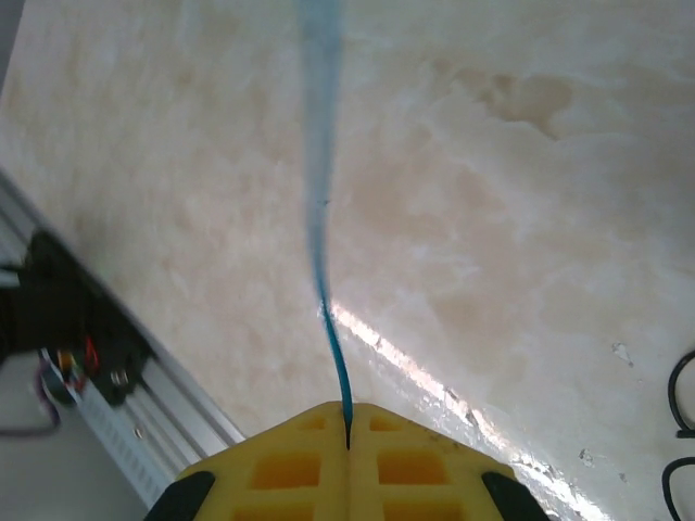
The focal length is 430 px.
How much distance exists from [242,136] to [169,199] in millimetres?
87

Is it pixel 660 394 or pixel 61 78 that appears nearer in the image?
pixel 660 394

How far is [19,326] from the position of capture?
325 millimetres

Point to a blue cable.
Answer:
(319, 265)

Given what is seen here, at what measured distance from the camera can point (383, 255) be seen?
0.827 ft

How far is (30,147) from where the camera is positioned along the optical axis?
1.456 feet

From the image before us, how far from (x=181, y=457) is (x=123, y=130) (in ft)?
0.918

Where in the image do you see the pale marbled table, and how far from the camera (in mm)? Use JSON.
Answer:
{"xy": [521, 217], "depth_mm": 215}

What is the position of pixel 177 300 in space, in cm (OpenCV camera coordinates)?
(-13.5, 2.8, 33.9)

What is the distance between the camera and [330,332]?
27.1cm

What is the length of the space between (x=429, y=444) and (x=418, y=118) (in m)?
0.204

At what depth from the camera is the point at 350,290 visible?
26.4cm

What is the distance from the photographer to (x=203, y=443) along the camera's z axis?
1.077ft

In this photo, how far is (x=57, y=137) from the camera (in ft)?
1.377

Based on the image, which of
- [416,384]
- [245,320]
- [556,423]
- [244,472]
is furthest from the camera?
[245,320]

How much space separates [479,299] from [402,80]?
0.131 meters

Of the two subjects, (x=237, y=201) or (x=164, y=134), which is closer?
(x=237, y=201)

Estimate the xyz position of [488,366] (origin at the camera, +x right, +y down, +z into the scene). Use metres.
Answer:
(0.074, 0.053, 0.224)

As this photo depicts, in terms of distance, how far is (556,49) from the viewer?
0.205 meters
